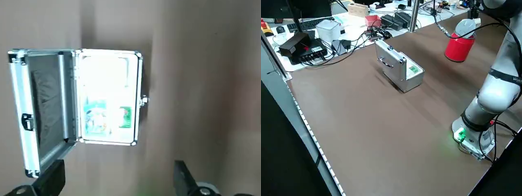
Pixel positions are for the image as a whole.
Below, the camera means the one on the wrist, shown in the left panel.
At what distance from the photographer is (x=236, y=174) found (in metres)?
0.66

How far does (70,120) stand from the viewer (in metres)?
0.49

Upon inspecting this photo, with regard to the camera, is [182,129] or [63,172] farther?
[182,129]

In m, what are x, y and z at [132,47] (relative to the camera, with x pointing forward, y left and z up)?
(0.560, -0.006, 0.150)

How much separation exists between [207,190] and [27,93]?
313 millimetres

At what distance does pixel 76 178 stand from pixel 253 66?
71.0 cm

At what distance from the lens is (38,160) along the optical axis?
1.150 feet

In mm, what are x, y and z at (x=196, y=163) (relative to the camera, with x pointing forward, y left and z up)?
(655, -233, -235)

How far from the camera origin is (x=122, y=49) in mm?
563

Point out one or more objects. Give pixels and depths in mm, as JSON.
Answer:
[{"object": "silver box", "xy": [86, 105], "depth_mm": 509}]

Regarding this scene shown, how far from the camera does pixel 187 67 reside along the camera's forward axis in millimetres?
569

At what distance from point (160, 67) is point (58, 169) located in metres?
0.49

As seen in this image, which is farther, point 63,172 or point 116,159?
point 116,159

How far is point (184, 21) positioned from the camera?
0.54 metres

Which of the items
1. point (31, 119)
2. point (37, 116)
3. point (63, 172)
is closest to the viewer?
point (63, 172)

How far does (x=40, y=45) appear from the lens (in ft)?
1.86

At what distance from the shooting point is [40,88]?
1.239 feet

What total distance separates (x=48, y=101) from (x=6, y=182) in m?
0.53
